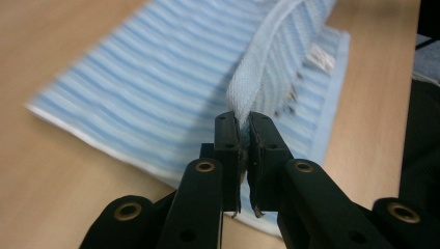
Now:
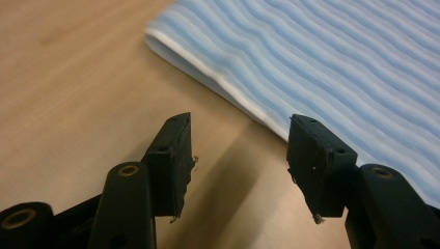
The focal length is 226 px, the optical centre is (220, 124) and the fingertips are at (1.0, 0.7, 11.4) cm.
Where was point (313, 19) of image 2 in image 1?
[166, 72]
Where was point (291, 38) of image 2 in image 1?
[144, 90]
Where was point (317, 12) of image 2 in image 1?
[168, 66]
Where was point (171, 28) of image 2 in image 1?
[45, 104]
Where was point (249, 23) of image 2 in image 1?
[110, 85]
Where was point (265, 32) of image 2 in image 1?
[123, 90]
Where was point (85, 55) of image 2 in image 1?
out of view
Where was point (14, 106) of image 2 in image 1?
out of view
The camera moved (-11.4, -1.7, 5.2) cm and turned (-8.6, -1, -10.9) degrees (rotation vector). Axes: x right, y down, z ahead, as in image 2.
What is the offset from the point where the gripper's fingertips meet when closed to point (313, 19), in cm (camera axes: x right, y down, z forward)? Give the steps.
Same point in image 1: (166, 72)
Lens distortion: small
Corrected for the turn = (166, 72) rotated by (8.6, 1, 10.9) degrees = (182, 26)
Disparity in x = 182 − 313 = -131 px
Pixels from centre = 182 − 220 = -38 px
Depth = (focal length × move right − pixels from centre × move ahead) ÷ disparity = (226 × (-11.4) − (-38) × 5.2) ÷ (-131) = (-2576.4 − (-197.6)) ÷ (-131) = -2378.8 ÷ (-131) = 18.2 cm
Right of the camera ≈ 7.6 cm
Down from the camera ≈ -8.6 cm
Offset = (right, down, depth) − fingertips = (7.6, -8.6, 18.2) − (1.0, 0.7, 11.4) = (6.6, -9.3, 6.8) cm
Between the fingers? no
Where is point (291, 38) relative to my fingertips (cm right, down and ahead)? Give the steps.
Same point in image 1: (144, 90)
Lens distortion: small
Corrected for the turn = (144, 90) rotated by (8.6, 1, 10.9) degrees = (157, 41)
Disparity in x = 157 − 291 = -134 px
Pixels from centre = 157 − 220 = -63 px
Depth = (focal length × move right − pixels from centre × move ahead) ÷ disparity = (226 × (-11.4) − (-63) × 5.2) ÷ (-134) = (-2576.4 − (-327.6)) ÷ (-134) = -2248.8 ÷ (-134) = 16.8 cm
Right of the camera = (x − centre x) × depth ÷ focal length = (291 − 220) × 16.8 ÷ 226 = 5.3 cm
Down from the camera = (y − centre y) × depth ÷ focal length = (38 − 124) × 16.8 ÷ 226 = -6.4 cm
Offset = (right, down, depth) − fingertips = (5.3, -6.4, 16.8) − (1.0, 0.7, 11.4) = (4.3, -7.1, 5.4) cm
Between the fingers? no
